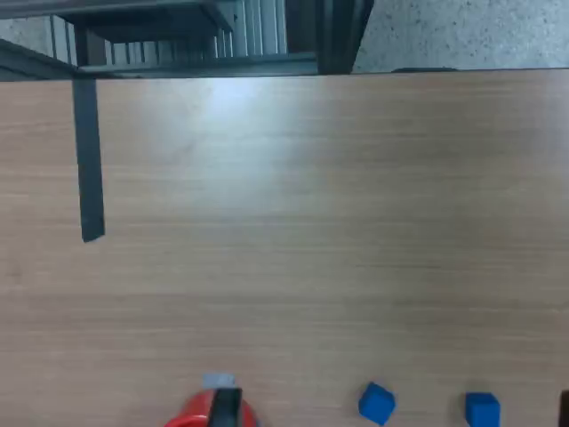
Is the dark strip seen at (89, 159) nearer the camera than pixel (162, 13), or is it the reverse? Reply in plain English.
That's the dark strip seen at (89, 159).

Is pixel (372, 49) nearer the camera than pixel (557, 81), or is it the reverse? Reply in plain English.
That's pixel (557, 81).

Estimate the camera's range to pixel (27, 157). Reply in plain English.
Somewhere near 53.8 centimeters.

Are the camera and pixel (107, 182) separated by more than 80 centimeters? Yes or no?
no

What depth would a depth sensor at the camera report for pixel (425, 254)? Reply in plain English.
Close to 51.9 centimeters.

